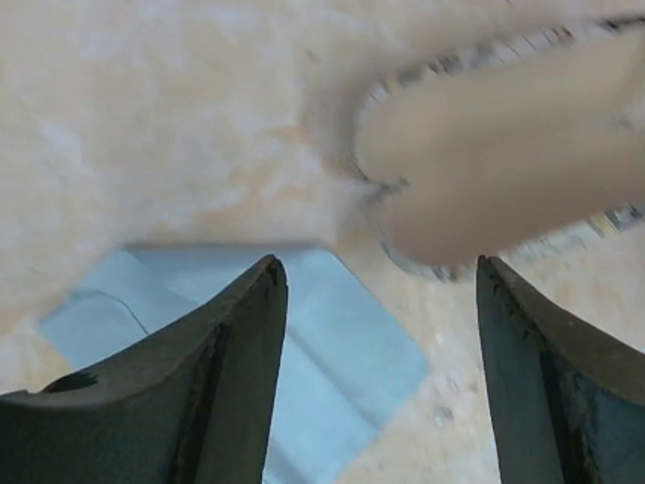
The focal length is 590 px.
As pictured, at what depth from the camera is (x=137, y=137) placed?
252 millimetres

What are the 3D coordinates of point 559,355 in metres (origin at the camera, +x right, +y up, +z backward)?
(0.035, -0.016, -0.084)

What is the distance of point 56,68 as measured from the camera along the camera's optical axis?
246 mm

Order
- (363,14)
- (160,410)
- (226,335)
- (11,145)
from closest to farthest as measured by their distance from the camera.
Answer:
1. (160,410)
2. (226,335)
3. (11,145)
4. (363,14)

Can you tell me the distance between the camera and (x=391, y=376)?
27.0 centimetres

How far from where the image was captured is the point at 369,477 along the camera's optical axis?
0.268m

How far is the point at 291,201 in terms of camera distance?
0.263m

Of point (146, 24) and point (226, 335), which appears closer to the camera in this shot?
point (226, 335)

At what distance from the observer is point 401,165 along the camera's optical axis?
0.889ft

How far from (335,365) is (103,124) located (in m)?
0.142

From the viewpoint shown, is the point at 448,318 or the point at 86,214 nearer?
the point at 86,214

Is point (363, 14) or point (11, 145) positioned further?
point (363, 14)

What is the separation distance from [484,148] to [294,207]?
9.7 centimetres

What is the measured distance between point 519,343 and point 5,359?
0.213 meters

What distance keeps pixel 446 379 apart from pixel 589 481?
0.212 metres

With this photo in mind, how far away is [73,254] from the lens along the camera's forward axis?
24.7 centimetres

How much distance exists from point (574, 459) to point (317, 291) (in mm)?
194

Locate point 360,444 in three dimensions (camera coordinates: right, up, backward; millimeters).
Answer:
(18, -89, -267)

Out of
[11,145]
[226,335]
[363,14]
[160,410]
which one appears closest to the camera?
[160,410]

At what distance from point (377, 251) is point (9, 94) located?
0.165 metres

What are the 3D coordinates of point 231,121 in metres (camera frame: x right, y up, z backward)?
(-0.039, 0.053, -0.258)

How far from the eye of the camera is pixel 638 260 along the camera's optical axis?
11.57 inches

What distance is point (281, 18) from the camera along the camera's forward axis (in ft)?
0.860
